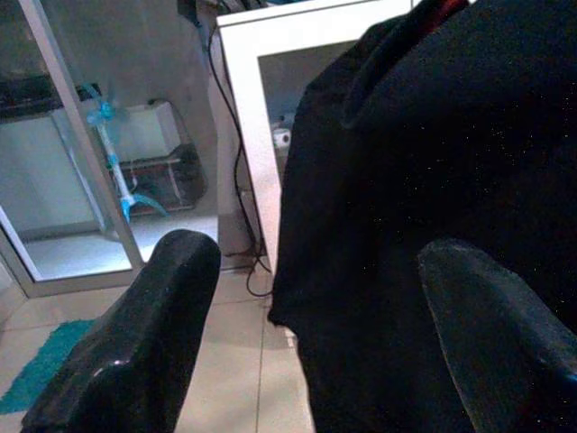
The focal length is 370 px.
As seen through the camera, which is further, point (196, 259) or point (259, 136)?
point (259, 136)

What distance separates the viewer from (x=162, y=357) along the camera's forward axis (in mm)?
65

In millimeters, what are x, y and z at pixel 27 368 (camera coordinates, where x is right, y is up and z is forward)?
(-742, -419, 1033)

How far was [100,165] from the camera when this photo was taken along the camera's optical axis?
1.140 m

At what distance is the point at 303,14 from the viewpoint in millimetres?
664

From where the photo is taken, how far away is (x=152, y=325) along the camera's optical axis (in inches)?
2.48

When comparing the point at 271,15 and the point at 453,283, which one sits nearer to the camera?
the point at 453,283

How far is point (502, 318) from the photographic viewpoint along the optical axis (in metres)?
0.068

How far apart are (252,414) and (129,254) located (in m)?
0.699

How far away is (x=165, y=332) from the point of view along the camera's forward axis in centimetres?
6.6

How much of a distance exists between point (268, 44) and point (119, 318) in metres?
0.706

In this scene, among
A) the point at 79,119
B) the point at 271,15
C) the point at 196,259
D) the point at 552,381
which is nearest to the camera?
the point at 552,381

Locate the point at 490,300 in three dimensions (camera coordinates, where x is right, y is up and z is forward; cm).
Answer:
(3.9, -1.6, 7.2)

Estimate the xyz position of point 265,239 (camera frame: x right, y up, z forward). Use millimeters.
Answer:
(-59, -47, 849)

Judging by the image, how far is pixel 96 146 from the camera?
3.724 ft

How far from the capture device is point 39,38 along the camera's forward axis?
3.261 ft

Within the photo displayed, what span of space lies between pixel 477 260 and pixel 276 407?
2.958 ft

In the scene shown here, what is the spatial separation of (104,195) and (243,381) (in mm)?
723

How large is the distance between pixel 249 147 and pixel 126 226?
27.30 inches

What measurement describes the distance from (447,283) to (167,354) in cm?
6.6

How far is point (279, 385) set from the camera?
2.988 feet

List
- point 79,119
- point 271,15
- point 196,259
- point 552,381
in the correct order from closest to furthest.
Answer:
point 552,381, point 196,259, point 271,15, point 79,119

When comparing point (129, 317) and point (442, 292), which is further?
point (442, 292)
